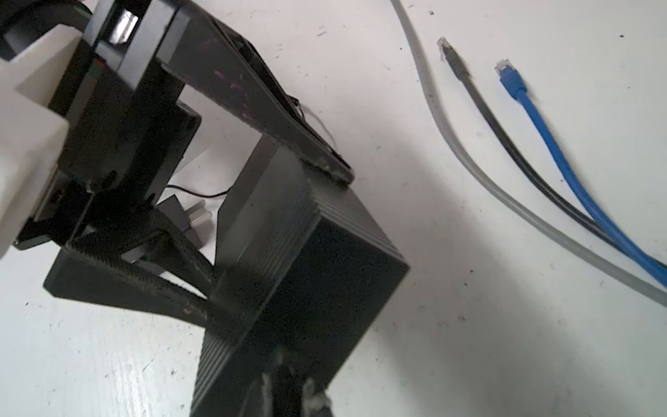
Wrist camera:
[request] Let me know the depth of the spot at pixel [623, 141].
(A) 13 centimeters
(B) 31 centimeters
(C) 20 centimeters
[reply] B
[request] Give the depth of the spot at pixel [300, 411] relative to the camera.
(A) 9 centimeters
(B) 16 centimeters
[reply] A
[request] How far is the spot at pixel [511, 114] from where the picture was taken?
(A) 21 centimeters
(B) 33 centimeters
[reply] B
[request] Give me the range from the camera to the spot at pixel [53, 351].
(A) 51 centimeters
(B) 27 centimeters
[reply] B
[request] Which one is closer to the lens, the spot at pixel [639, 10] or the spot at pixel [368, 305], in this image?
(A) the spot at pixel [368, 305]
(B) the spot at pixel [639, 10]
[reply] A
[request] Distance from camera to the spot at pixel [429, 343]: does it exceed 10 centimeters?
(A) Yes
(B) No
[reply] A
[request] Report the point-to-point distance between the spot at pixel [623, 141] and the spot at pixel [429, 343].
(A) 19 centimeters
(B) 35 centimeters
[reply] A
